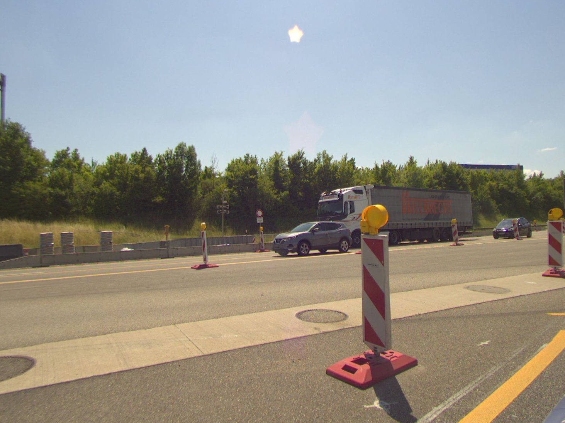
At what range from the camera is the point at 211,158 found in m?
54.0

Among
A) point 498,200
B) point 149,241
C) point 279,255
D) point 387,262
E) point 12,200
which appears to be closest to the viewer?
point 387,262

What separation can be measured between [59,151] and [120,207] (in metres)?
13.5

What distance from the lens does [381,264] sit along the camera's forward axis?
40.1ft

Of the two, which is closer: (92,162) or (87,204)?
(87,204)

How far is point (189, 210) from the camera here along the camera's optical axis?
51.3 metres

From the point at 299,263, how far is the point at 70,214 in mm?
39532

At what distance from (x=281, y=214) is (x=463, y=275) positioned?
4443 cm

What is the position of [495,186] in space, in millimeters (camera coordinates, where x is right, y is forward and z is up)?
(42313, 77503, 4735)

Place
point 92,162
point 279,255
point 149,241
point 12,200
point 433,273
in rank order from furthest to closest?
point 92,162, point 12,200, point 149,241, point 279,255, point 433,273

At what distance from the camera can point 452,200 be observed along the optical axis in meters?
31.7

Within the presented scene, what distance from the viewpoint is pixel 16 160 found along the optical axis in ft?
141

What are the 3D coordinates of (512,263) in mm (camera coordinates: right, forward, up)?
(6658, 11358, -1457)

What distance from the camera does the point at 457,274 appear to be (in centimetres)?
932

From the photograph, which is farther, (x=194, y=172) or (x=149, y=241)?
(x=194, y=172)

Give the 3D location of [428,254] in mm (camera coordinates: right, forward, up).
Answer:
(5875, 15629, -1658)

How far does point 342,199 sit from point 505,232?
16628 millimetres

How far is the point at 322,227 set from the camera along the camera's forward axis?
1853 centimetres

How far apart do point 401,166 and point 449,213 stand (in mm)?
44052

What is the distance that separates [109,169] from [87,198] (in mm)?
5775

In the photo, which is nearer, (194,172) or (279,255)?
(279,255)

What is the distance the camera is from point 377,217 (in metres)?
25.6

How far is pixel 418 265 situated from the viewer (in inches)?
462
